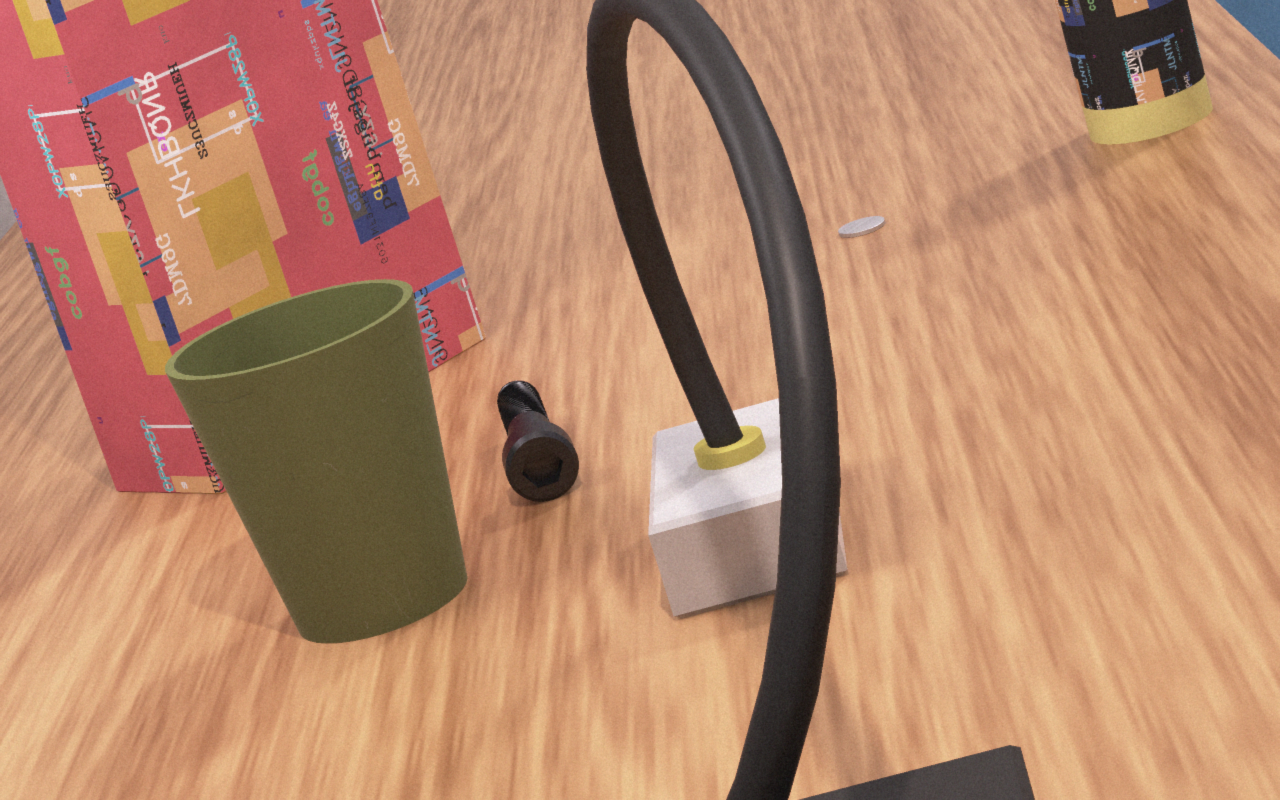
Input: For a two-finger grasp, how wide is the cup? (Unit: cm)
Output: About 6.7 cm.
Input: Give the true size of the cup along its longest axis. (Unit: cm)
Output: About 11.6 cm.
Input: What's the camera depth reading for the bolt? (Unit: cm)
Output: About 98.1 cm.
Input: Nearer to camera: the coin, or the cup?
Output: The cup.
